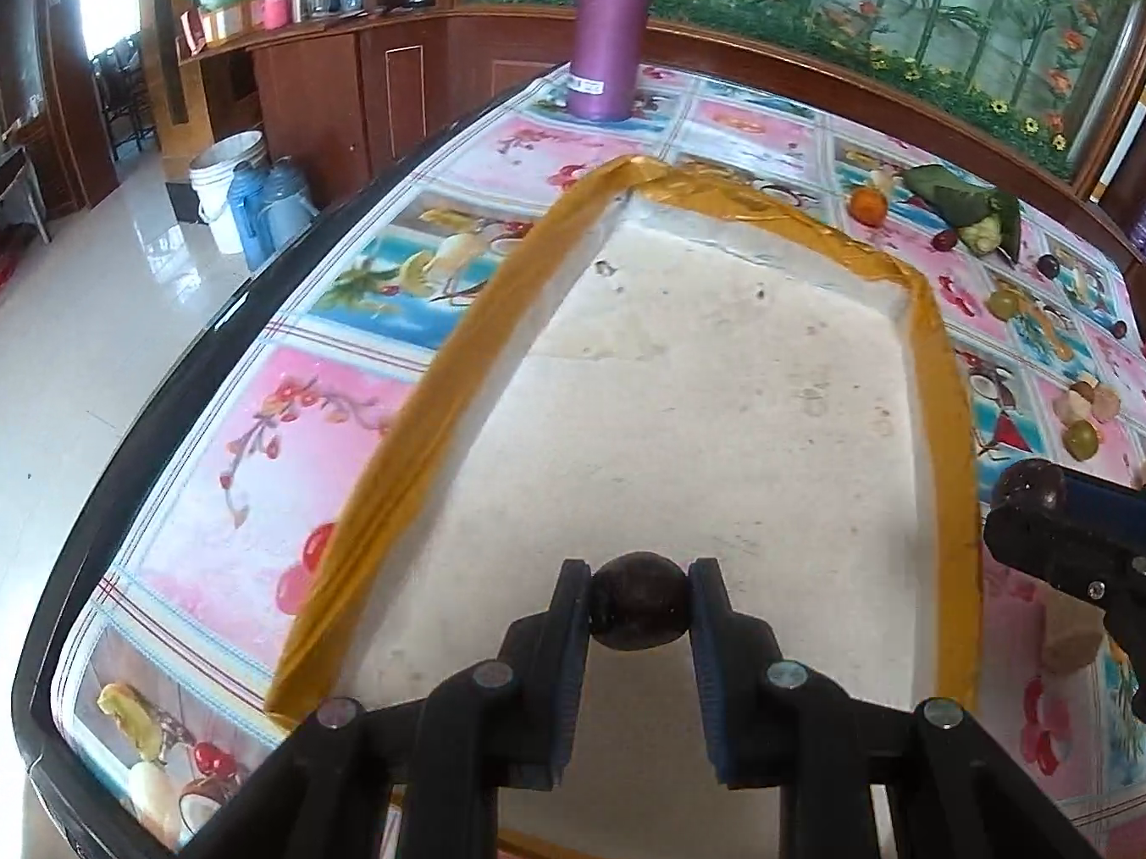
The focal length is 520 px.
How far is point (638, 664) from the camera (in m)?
0.149
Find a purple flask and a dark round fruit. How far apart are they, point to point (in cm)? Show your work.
Purple flask: pixel (618, 38), depth ≈ 34.2 cm
Dark round fruit: pixel (637, 592), depth ≈ 11.2 cm
Difference in the image plane ≈ 37.2 cm
Depth difference = 34.2 − 11.2 = 23.0 cm
Distance = √(difference in the image plane² + depth difference²) = √(37.2² + 23.0²) = 43.7 cm
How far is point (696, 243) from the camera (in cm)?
27.8
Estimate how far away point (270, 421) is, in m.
0.177
